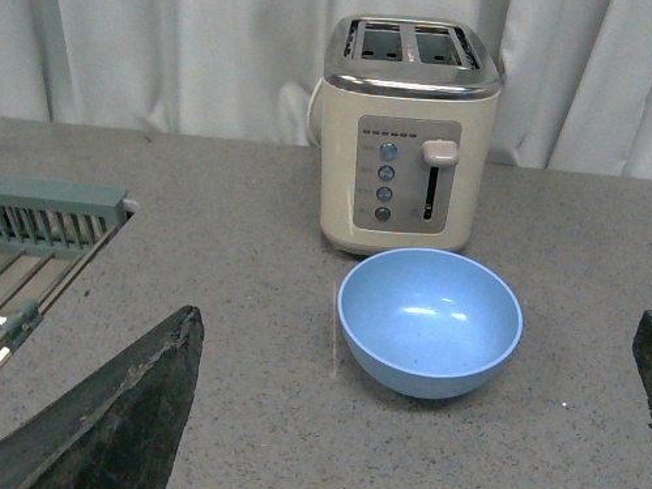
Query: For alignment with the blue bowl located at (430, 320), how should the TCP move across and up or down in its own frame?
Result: 1.8 inches right, then 8.6 inches down
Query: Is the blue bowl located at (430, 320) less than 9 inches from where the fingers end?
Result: no
